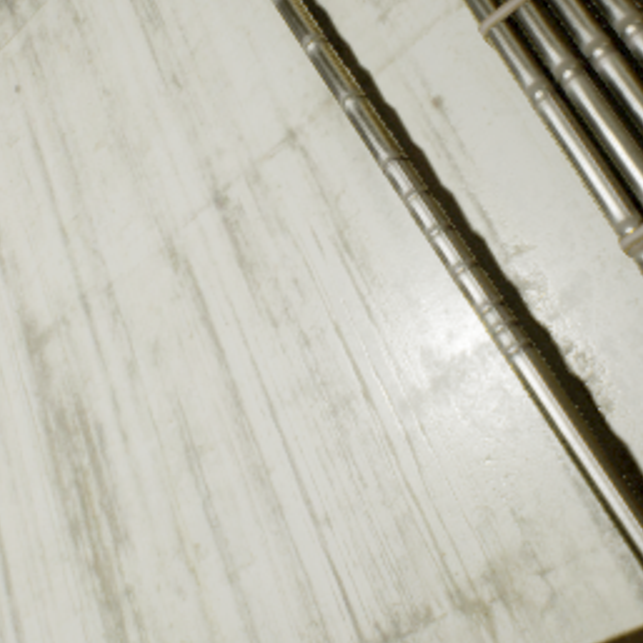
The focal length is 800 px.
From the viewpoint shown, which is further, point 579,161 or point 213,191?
point 213,191

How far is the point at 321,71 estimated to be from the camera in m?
2.86

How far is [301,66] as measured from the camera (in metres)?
3.08

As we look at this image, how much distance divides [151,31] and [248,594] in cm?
241

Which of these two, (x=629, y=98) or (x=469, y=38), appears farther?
(x=469, y=38)

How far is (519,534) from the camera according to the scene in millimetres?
2610

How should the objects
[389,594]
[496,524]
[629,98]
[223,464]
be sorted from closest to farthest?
[629,98], [496,524], [389,594], [223,464]

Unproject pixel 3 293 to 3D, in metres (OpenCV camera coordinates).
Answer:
(-1.58, -0.17, 4.04)

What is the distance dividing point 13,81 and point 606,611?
3.60 m

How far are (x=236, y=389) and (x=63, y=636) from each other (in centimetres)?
138

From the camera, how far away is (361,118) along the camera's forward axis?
2.76 m

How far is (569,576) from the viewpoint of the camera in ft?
8.30

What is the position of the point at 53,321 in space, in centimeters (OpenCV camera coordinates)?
(-126, -3, 382)

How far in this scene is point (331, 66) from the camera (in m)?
2.84

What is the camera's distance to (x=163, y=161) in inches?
137

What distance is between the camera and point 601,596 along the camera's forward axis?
2478 millimetres

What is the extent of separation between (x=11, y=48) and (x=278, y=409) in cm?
254

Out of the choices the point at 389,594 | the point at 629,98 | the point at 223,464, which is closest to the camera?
the point at 629,98

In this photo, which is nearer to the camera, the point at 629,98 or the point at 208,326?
the point at 629,98

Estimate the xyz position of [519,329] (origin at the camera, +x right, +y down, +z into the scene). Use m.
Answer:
(0.60, 0.00, 2.48)

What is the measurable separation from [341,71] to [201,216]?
91cm

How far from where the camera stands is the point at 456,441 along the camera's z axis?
2.72 m

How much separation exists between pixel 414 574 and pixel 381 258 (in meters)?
1.04
